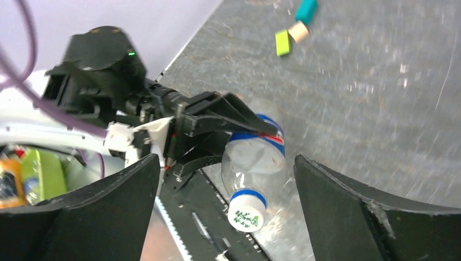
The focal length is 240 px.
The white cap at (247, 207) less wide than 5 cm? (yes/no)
Yes.
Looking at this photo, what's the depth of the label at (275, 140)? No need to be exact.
29 cm.
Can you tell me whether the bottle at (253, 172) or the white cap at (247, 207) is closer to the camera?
The white cap.
